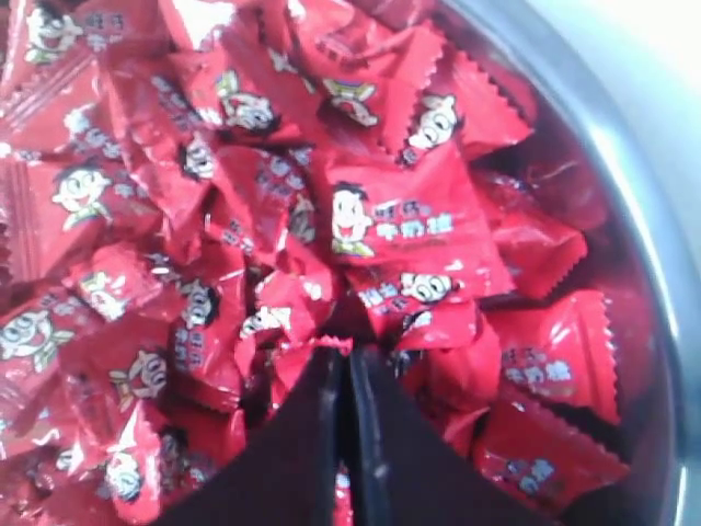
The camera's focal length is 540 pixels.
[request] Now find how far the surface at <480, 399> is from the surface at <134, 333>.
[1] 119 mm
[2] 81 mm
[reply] [2]
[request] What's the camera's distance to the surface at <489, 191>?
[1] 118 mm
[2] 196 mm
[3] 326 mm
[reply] [1]
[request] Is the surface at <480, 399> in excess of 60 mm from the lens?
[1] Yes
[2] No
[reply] [1]
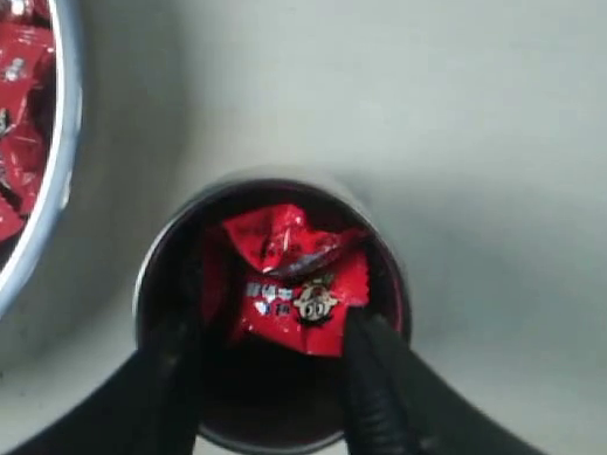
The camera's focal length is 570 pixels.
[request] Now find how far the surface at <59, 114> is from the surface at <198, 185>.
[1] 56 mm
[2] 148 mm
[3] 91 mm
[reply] [1]
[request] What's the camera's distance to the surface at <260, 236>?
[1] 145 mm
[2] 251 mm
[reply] [1]
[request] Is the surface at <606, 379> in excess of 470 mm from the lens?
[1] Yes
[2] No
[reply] [2]
